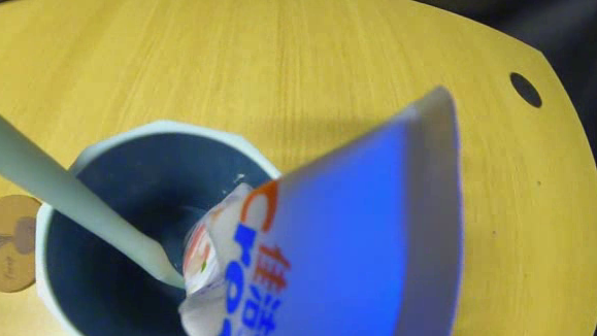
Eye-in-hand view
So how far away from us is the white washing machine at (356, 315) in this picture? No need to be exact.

This photo doesn't show any white washing machine.

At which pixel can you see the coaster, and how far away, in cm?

(8, 243), 16 centimeters

